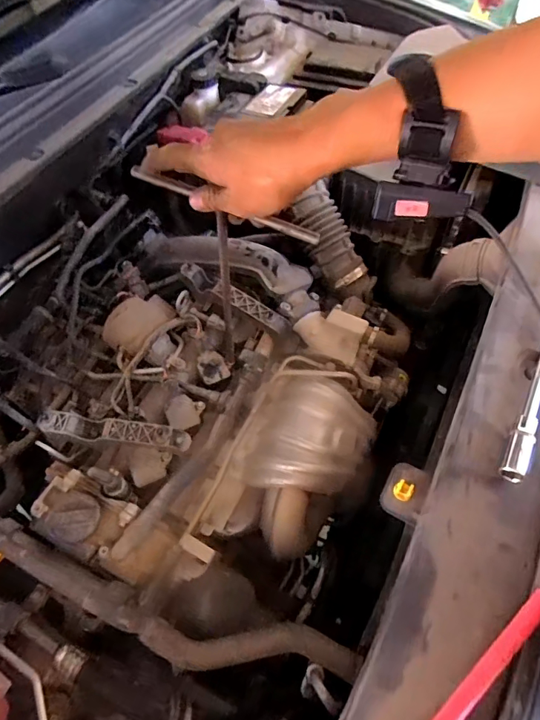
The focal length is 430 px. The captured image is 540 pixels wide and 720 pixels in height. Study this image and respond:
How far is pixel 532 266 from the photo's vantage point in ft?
1.763

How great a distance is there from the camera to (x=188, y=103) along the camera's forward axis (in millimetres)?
837

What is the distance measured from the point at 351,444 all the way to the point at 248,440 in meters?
0.147

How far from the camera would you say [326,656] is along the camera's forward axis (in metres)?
0.465

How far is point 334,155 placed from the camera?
12.40 inches

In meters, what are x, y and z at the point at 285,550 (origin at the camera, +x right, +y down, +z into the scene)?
(0.021, 0.265, 0.602)

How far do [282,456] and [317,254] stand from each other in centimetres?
32.2

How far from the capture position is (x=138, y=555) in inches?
19.69

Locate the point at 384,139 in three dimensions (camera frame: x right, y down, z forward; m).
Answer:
(0.081, -0.155, 0.303)

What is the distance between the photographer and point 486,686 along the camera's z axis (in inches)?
12.44

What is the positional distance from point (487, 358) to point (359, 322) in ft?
0.660

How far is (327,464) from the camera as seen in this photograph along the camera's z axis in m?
0.574

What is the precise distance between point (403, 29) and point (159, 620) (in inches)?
43.04

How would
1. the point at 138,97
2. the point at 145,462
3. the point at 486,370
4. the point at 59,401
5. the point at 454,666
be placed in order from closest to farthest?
the point at 454,666 < the point at 486,370 < the point at 145,462 < the point at 59,401 < the point at 138,97

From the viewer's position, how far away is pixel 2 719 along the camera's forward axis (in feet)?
1.335

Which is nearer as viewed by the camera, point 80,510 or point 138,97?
point 80,510

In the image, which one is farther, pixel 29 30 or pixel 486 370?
pixel 29 30

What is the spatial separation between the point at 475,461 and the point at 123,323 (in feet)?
1.601

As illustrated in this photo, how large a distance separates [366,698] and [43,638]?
1.225ft

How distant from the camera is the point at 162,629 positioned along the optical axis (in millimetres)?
465

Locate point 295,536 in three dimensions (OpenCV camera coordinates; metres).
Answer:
(0.036, 0.245, 0.600)

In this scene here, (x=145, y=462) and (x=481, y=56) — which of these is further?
(x=145, y=462)

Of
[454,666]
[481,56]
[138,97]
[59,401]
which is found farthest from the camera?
[138,97]
